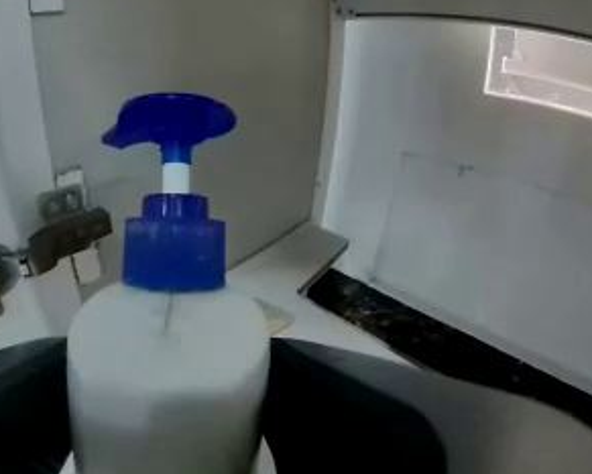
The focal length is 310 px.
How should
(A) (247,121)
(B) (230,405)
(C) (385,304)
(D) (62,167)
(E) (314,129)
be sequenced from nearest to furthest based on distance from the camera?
(B) (230,405) < (D) (62,167) < (A) (247,121) < (E) (314,129) < (C) (385,304)

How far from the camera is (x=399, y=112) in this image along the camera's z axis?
0.430 meters

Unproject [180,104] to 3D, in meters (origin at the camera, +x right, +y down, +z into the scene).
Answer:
(-0.029, -0.035, 0.072)

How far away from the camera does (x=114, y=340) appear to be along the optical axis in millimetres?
62

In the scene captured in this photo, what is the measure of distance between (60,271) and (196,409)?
0.168 metres

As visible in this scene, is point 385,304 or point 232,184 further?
point 385,304

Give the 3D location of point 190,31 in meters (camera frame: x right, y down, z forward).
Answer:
(-0.070, -0.155, 0.191)

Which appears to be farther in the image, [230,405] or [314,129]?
[314,129]

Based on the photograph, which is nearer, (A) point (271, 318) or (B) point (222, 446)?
(B) point (222, 446)

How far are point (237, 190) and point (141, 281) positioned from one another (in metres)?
0.245

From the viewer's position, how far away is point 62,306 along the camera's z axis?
0.566ft

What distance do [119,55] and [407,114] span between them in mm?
387

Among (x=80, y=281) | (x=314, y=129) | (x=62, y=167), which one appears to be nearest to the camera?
(x=62, y=167)

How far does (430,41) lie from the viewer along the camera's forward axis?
0.365m

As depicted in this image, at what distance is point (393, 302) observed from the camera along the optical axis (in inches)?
22.08

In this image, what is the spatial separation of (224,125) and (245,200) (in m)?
0.246

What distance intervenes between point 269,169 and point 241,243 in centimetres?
9.0

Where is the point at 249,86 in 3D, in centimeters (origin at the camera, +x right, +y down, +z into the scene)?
(-3.7, -14.1, 26.9)

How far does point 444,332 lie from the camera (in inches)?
20.77

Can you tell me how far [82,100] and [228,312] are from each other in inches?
6.40

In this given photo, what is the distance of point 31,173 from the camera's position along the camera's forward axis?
0.428ft

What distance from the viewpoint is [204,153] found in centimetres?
25.1

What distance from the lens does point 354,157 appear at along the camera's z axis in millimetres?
489
